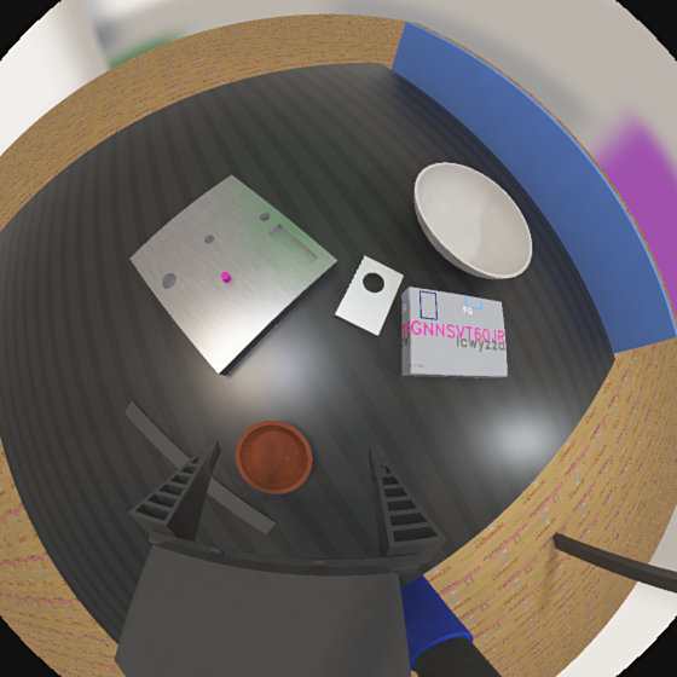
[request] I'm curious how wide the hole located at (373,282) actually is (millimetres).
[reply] 21 mm.
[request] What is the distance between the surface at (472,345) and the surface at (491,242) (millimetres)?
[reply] 147 mm.
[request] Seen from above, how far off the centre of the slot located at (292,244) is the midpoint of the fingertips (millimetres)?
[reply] 157 mm.
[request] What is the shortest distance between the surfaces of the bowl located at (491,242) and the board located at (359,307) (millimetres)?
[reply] 42 mm.
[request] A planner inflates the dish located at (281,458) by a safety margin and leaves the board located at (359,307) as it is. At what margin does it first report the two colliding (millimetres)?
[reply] 98 mm.
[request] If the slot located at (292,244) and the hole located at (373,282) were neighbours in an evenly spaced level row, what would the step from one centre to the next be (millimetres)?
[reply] 80 mm.
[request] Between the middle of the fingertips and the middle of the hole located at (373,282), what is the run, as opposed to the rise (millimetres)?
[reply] 145 mm.
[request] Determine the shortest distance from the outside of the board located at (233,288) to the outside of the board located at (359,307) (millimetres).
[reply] 19 mm.
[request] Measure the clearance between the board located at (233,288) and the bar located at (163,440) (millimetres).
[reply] 79 mm.
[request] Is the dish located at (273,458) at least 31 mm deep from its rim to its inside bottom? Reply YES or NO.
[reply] NO.
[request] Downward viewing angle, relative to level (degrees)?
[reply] 76°.
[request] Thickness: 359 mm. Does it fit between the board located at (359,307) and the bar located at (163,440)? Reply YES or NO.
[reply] NO.
